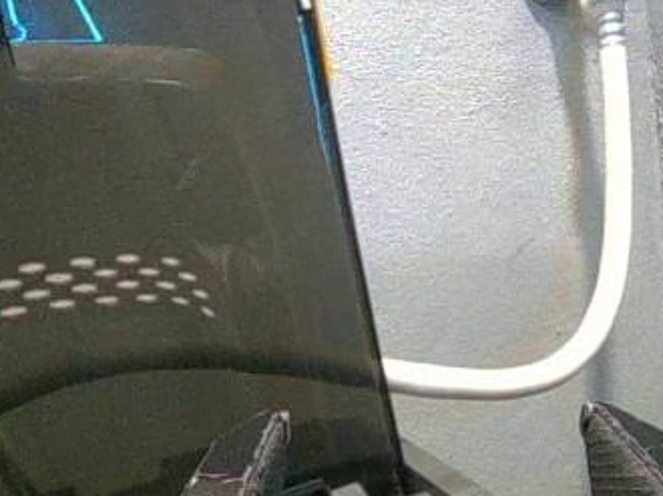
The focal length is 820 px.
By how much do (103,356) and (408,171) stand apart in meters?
0.292

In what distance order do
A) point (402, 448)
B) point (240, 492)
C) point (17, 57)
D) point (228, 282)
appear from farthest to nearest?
point (402, 448) → point (228, 282) → point (17, 57) → point (240, 492)

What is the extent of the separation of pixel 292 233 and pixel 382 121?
0.655 feet

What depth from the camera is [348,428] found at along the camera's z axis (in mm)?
427

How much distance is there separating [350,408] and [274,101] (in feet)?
0.531

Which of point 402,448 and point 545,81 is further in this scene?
point 545,81

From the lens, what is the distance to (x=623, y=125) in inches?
22.86

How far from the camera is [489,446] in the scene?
67.0 cm

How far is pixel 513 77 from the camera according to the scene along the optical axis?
0.623 meters

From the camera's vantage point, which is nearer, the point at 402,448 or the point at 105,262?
the point at 105,262

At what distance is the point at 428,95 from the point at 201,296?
0.899 ft

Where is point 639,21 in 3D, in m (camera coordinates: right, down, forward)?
(0.240, -0.176, 0.657)

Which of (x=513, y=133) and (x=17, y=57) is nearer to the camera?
(x=17, y=57)

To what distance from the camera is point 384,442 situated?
0.433 m

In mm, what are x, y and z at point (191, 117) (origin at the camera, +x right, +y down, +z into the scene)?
(-64, -59, 382)

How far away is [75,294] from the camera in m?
0.377

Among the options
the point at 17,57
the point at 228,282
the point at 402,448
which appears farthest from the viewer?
the point at 402,448

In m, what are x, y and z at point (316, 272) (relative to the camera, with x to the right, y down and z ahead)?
(-0.008, 0.013, 0.418)

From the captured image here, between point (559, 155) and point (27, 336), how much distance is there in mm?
439

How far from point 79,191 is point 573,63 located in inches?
16.53

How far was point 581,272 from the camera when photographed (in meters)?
0.670

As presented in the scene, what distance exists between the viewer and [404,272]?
24.12 inches

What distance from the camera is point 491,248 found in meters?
0.642
